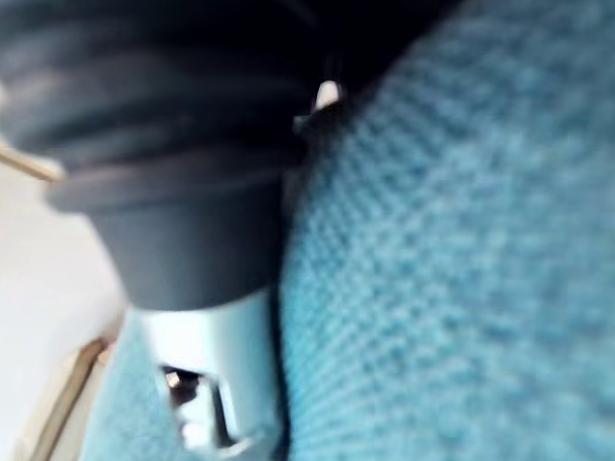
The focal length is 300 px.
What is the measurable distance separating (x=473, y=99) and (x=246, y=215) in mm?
43

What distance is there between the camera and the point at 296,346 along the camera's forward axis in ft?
0.207

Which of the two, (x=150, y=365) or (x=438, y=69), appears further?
(x=150, y=365)

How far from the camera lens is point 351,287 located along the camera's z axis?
0.175 feet

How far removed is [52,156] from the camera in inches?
2.13

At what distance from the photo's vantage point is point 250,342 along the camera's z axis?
0.064m

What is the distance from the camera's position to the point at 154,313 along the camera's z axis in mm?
64

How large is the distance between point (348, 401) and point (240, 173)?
45mm

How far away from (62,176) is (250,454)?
0.067m

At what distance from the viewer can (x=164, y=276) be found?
0.062m

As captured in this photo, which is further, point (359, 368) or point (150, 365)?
point (150, 365)

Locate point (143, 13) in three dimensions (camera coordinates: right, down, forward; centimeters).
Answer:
(-2.3, -3.0, 4.2)

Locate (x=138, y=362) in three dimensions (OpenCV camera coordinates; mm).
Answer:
(-44, 34, 77)

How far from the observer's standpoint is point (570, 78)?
39mm

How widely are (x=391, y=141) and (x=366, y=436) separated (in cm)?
5.1

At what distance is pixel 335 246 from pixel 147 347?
53mm

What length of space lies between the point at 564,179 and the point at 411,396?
0.037 meters

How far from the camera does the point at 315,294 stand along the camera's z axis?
6.0 cm

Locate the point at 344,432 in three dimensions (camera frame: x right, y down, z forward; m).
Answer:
(0.007, 0.036, 0.053)

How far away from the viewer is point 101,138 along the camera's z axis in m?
0.050
